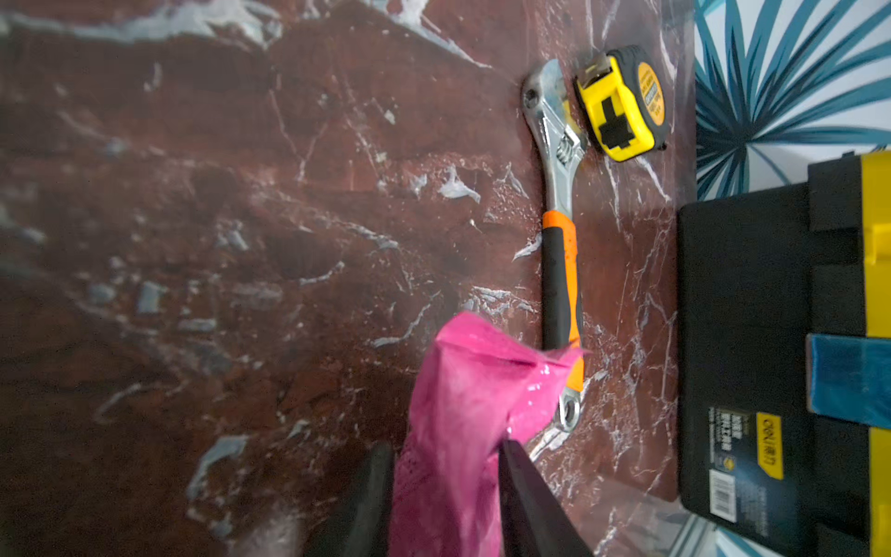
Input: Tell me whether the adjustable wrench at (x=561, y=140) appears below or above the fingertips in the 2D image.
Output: The adjustable wrench at (x=561, y=140) appears above the fingertips in the 2D image.
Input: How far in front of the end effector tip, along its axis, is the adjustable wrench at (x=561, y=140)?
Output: The adjustable wrench at (x=561, y=140) is 13.7 centimetres ahead.
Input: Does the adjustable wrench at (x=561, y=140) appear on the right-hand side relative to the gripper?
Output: Yep
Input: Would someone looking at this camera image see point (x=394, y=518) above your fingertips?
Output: Nope.
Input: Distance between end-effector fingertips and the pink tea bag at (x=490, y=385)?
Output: My estimate: 2.7 centimetres.
